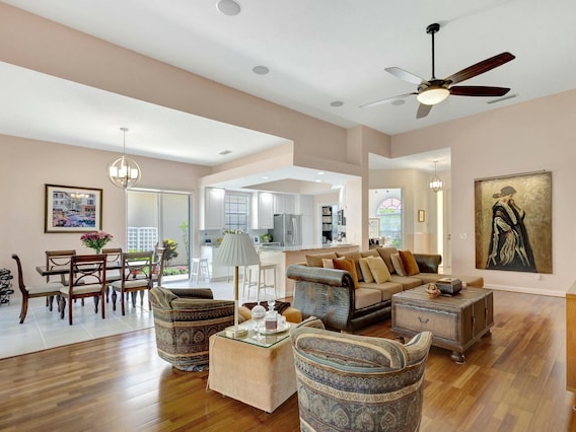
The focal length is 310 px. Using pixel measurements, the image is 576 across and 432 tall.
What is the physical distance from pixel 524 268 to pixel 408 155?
3.45 metres

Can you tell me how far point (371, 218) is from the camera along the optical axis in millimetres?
10221

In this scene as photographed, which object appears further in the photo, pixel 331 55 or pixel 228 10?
pixel 331 55

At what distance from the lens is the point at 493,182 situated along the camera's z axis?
20.2 feet

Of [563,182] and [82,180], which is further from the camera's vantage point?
[82,180]

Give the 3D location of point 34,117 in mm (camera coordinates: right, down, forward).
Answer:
(-3764, -1476, 4699)

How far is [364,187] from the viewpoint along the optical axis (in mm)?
6974

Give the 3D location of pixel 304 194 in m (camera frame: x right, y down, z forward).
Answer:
(0.57, -0.73, 10.18)

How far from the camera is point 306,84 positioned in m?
4.96

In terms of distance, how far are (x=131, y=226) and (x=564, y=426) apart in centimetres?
770

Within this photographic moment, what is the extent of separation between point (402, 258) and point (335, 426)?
4142mm

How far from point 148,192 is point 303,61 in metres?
5.08

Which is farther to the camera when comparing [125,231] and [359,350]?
[125,231]

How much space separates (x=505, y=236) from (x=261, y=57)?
223 inches

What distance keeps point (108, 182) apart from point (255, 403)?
616 centimetres

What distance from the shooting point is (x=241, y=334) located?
2352 millimetres

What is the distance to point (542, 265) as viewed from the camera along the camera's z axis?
220 inches

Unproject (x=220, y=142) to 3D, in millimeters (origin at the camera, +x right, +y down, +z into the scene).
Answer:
(-1289, -1418, 5946)

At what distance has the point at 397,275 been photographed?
17.1 feet

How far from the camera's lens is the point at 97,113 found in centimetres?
450

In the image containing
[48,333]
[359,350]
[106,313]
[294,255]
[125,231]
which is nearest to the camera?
[359,350]

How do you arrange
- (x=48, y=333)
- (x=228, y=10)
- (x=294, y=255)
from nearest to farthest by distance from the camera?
(x=228, y=10) → (x=48, y=333) → (x=294, y=255)

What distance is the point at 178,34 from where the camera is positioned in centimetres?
362
